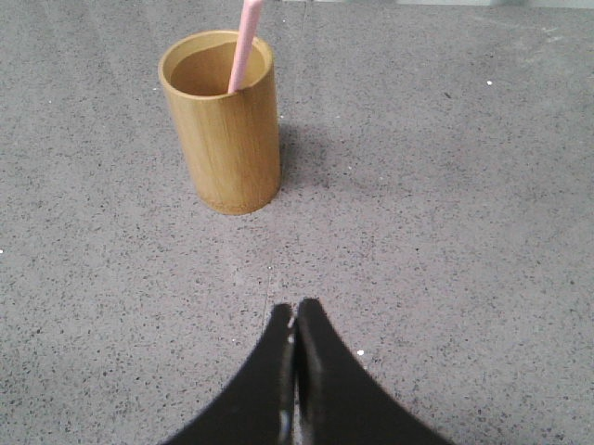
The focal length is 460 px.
Comparing the spot at pixel 96,200 with the spot at pixel 330,42, the nearer to the camera is the spot at pixel 96,200.
From where the picture was taken, the spot at pixel 282,310 is about 0.106 m away.
For the spot at pixel 486,69 versus the spot at pixel 200,93, the deeper object is the spot at pixel 486,69.
The spot at pixel 330,42 and the spot at pixel 373,264 are 0.319 m apart.
As far as I can tell, the spot at pixel 373,264 is 0.370 m from the camera.
The direct distance between the spot at pixel 486,69 and the spot at pixel 200,93 works out to 0.339 m.
The distance between the camera and the spot at pixel 111,167 comes out to 0.442 m.
